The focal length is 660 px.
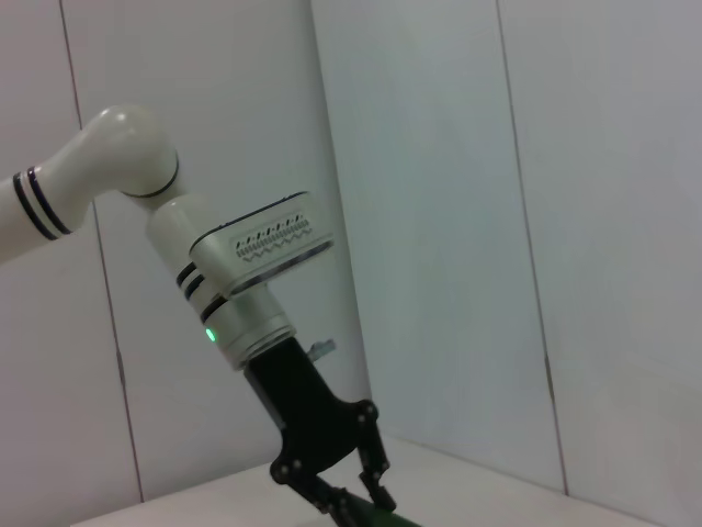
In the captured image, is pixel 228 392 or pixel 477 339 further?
pixel 228 392

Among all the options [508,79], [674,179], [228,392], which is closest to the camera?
[674,179]

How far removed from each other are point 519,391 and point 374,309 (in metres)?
0.33

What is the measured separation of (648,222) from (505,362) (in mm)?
282

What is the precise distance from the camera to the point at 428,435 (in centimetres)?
99.4

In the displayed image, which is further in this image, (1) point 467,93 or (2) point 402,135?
(2) point 402,135

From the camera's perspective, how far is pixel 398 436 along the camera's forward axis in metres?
1.07

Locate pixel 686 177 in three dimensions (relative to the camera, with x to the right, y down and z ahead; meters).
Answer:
(0.270, -0.073, 0.553)

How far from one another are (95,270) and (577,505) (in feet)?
2.23

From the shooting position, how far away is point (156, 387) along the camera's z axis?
0.96 meters

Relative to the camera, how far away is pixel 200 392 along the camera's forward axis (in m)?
0.99

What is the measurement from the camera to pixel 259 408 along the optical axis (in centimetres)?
104.1

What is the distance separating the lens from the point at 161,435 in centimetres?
96.5

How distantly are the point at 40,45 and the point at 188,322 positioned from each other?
41.9 cm

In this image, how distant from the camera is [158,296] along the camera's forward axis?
96.1 cm

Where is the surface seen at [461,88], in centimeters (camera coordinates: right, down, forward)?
(12.3, -21.2, 79.8)

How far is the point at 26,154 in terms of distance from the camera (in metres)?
0.87

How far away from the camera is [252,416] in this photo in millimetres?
1036

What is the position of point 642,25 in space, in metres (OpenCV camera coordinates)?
(0.239, -0.202, 0.566)

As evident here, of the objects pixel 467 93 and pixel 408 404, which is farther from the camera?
pixel 408 404

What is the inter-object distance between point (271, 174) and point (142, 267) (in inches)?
9.64

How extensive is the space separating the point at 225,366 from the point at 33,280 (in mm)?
292

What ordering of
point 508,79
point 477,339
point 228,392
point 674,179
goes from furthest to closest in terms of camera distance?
point 228,392, point 477,339, point 508,79, point 674,179
